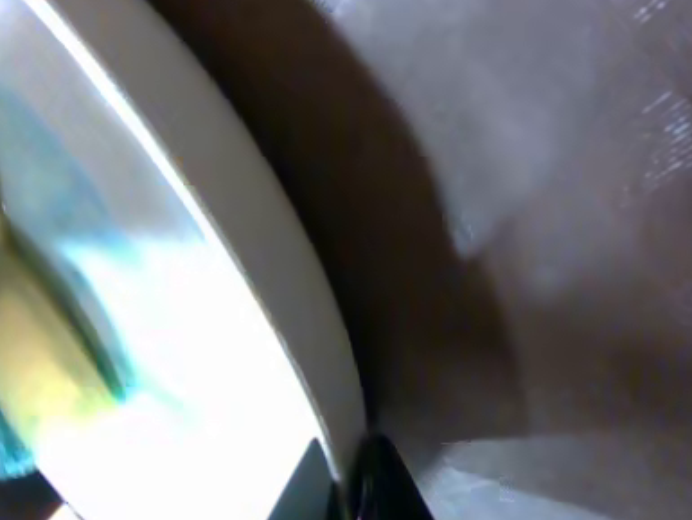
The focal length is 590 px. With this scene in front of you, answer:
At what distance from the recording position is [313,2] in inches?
2.78

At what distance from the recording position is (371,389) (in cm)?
10.2

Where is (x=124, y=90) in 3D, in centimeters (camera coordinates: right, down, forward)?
(-2.4, -1.9, 6.4)

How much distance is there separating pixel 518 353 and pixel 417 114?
0.034 metres

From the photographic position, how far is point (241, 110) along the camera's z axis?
8.8 cm

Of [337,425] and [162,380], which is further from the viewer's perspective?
[162,380]

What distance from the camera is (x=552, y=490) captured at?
0.086 m

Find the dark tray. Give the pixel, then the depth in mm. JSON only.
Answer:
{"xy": [680, 197], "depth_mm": 56}

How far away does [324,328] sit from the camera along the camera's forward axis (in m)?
0.080

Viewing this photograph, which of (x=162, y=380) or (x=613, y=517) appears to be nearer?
(x=613, y=517)

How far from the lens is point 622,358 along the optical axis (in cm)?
6.8

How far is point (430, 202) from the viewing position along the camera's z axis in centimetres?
7.4

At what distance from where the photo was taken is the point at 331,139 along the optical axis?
8.0cm

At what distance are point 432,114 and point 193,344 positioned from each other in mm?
79

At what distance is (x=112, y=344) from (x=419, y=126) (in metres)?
0.114

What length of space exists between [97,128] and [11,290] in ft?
0.253

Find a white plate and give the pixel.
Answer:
[195, 430]

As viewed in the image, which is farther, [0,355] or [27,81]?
[0,355]

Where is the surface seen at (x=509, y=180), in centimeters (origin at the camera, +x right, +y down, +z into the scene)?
(1.9, -0.9, 6.6)
